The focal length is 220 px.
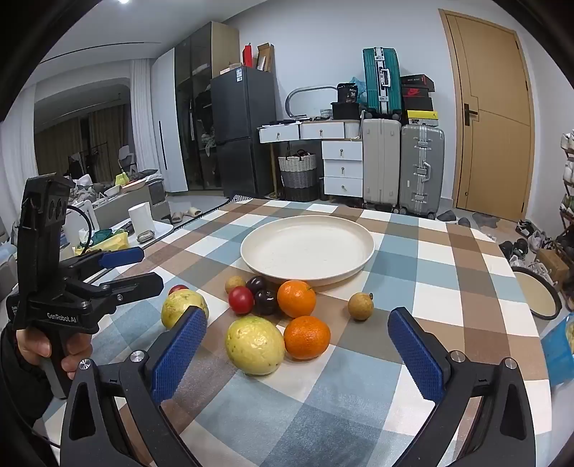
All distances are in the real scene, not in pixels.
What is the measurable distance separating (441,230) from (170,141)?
3.68 metres

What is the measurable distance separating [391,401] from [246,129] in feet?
7.88

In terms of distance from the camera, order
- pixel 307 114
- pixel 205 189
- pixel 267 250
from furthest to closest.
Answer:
pixel 205 189
pixel 307 114
pixel 267 250

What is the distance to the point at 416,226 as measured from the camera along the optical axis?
430 mm

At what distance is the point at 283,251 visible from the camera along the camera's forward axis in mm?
368

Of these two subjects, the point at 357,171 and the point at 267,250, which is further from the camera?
the point at 357,171

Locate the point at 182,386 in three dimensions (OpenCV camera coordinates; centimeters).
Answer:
(-11.0, 13.2, 15.9)

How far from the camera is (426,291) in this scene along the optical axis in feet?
0.84

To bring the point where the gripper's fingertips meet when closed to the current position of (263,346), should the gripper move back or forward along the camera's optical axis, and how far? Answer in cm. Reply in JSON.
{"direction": "forward", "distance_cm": 3.3}

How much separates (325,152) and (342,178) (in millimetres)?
282

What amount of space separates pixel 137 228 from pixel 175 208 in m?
2.11

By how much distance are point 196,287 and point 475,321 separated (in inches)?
15.13

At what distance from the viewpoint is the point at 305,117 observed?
205.1cm

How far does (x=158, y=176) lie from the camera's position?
1.72 meters

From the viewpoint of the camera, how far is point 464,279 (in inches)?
10.29

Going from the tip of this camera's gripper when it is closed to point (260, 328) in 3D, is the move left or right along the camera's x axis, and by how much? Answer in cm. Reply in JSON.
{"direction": "left", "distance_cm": 3.2}

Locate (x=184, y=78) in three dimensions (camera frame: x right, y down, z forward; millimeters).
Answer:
(-1616, -2422, 2112)

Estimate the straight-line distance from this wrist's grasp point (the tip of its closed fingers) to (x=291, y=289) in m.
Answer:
0.10

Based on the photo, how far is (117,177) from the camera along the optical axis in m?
1.16

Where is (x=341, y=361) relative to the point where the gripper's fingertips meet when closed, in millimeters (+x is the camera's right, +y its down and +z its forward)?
(40, 70, 56)

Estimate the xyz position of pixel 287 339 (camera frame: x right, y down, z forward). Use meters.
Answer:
(-0.009, 0.081, 0.184)

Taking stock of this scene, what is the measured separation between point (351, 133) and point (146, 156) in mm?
3329

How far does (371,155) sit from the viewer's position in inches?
66.02

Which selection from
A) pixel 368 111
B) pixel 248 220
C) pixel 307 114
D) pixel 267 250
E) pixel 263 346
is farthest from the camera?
pixel 307 114

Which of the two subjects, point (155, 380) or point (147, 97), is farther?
point (147, 97)

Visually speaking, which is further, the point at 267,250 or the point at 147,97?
the point at 147,97

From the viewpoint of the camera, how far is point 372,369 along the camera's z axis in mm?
173
